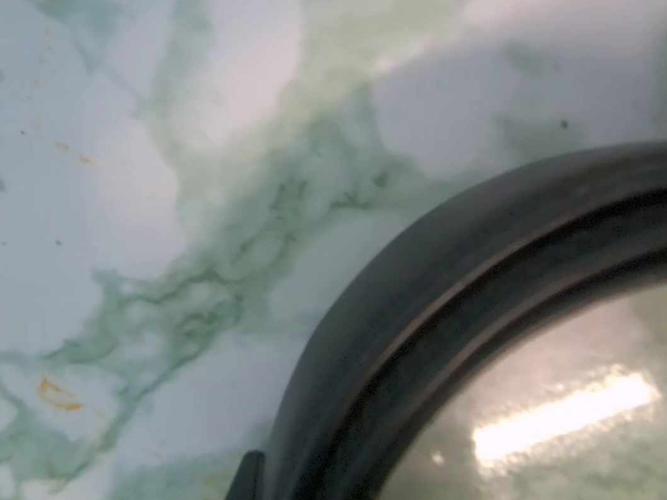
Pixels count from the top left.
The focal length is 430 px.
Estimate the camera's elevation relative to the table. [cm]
8.8
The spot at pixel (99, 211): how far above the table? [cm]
0.0
